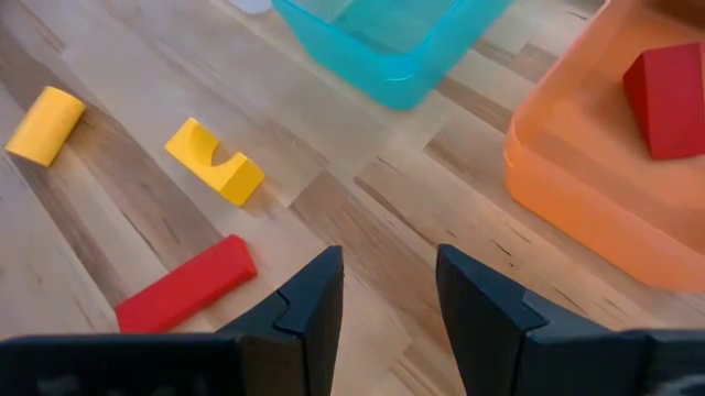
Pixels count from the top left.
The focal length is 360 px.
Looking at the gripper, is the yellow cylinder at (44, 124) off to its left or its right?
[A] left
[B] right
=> A
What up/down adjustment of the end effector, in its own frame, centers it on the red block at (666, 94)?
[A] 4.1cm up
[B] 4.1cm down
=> A
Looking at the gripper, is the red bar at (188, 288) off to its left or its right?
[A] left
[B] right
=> A
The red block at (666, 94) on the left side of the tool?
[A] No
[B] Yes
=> A
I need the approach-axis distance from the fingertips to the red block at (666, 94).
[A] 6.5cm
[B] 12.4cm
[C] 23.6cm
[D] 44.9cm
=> B
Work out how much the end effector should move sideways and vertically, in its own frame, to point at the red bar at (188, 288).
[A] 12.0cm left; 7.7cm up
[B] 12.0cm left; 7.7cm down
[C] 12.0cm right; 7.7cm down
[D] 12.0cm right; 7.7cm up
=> B
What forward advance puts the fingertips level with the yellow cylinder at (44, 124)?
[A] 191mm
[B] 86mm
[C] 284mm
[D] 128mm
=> A
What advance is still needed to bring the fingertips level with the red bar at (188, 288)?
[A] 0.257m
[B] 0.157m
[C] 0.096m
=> C
